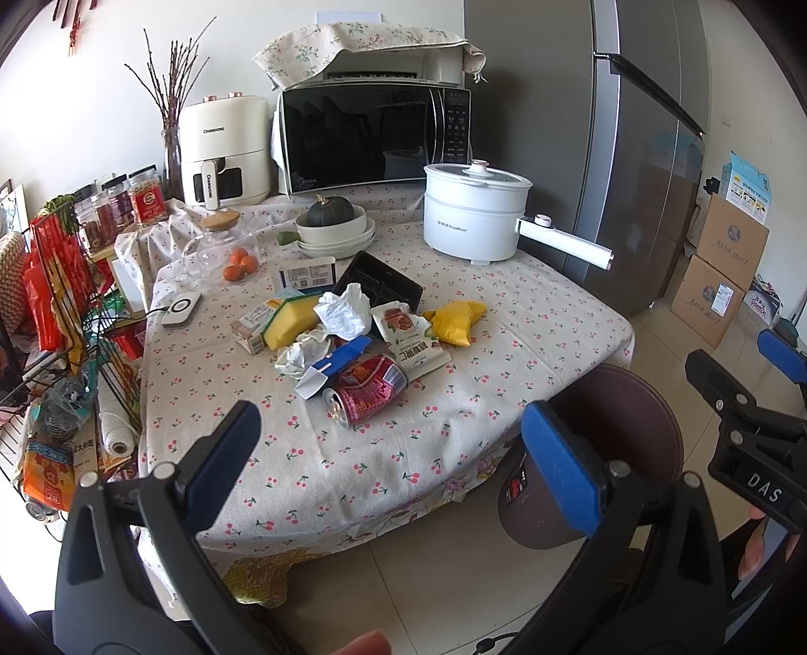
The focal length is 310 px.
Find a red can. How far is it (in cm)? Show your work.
Position in the image: (373, 383)
Endpoints: (330, 412), (398, 366)
Apparent span = √((398 - 330)² + (412 - 366)²) = 82 px
Real span ≈ 9.0 cm
Distance = focal length × real span / apparent span = 310 × 9.0 / 82 = 34.0 cm
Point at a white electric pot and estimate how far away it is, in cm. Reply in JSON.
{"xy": [474, 208], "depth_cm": 54.7}
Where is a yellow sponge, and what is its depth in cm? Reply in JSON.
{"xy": [295, 317], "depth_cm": 34.8}
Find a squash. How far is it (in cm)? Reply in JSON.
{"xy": [334, 210], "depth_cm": 60.0}
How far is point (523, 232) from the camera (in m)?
0.574
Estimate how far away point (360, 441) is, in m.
0.303
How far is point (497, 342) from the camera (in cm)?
41.4
